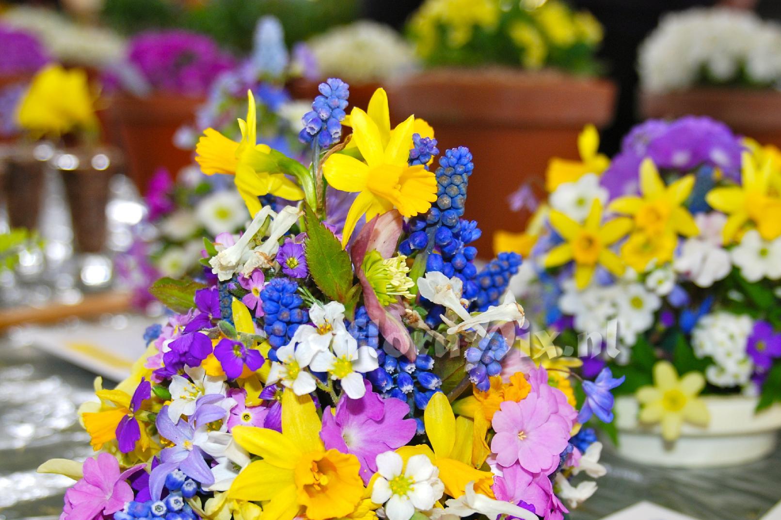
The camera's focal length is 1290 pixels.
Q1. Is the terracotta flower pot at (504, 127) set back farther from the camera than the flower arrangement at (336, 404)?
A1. Yes.

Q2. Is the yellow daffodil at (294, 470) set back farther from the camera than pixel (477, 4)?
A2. No.

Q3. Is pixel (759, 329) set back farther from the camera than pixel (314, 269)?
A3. Yes.

